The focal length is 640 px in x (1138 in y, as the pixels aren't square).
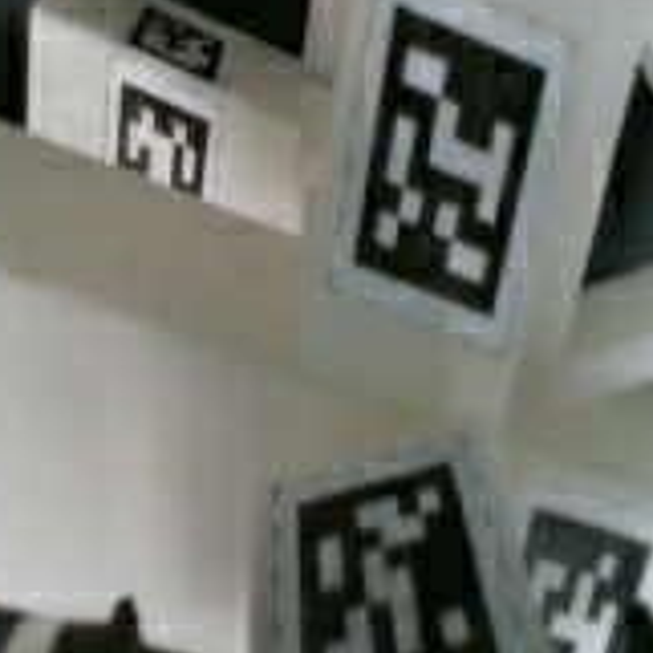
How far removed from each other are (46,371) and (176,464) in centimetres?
1.8

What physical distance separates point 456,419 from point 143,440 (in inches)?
1.69

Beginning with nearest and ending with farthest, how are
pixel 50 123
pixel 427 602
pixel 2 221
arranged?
pixel 427 602
pixel 2 221
pixel 50 123

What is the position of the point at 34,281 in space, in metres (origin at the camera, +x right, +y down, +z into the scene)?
(-0.037, -0.003, 0.082)

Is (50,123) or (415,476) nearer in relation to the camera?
(415,476)

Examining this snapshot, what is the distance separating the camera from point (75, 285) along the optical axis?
8.4 centimetres

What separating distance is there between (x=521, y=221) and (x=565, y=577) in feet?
0.110

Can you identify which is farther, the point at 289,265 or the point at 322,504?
the point at 289,265

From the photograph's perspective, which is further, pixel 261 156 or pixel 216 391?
pixel 261 156

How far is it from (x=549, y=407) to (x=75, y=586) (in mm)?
71

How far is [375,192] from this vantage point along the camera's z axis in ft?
0.265

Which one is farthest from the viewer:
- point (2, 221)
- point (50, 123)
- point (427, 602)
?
point (50, 123)

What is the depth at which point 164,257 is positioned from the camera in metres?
0.093

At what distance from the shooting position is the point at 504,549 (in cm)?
6.9

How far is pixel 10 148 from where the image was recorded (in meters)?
0.097

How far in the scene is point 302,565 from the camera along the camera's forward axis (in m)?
0.072

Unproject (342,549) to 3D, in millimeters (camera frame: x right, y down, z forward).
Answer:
(2, 14, 73)

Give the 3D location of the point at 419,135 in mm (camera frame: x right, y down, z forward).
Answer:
(12, -13, 79)

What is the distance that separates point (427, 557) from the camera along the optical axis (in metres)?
0.070

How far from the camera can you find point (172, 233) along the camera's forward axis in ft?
0.318

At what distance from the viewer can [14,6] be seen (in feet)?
0.554

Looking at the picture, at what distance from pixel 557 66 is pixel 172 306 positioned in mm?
53
